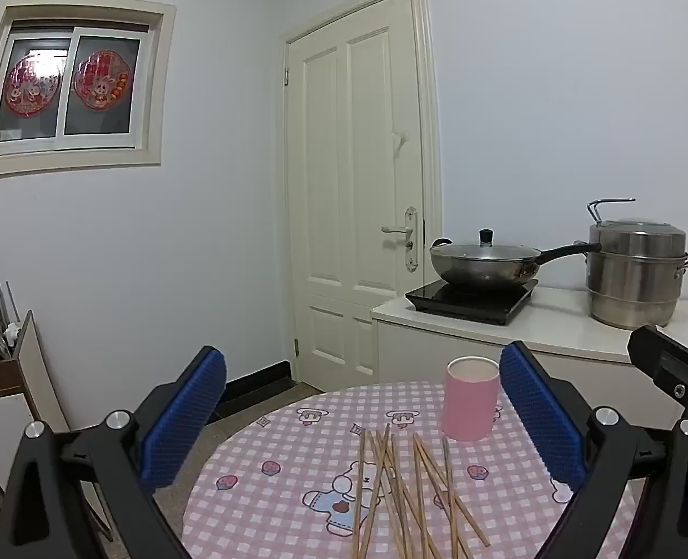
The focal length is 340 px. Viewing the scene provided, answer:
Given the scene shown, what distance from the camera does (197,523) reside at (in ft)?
0.970

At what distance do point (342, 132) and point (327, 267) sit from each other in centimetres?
64.5

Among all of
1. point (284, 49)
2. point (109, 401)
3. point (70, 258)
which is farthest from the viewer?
point (284, 49)

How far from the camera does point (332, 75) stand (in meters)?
1.433

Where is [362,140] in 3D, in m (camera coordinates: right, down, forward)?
(0.077, -0.593, 1.389)

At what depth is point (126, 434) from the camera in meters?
0.068

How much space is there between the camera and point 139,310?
54.34 inches

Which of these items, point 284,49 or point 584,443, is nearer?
point 584,443

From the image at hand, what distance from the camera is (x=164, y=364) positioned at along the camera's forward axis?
148.6 centimetres

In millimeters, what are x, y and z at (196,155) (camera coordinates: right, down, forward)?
(-720, -584, 1477)

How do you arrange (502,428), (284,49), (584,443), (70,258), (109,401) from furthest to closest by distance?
(284,49), (109,401), (70,258), (502,428), (584,443)

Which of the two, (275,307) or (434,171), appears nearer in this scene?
(434,171)

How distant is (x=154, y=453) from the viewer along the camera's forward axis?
69 mm

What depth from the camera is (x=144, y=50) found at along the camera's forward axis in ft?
3.946

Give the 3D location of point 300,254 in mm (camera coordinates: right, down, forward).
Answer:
(-230, -130, 1795)

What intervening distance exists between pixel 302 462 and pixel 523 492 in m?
0.291

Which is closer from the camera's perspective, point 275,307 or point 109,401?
point 109,401

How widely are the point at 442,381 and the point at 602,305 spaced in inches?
16.58

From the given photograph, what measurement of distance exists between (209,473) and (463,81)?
1308 mm

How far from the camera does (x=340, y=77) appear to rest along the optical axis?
1.405 meters

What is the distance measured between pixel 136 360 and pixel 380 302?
46.46 inches

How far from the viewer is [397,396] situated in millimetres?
588

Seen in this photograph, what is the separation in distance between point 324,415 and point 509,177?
926 mm
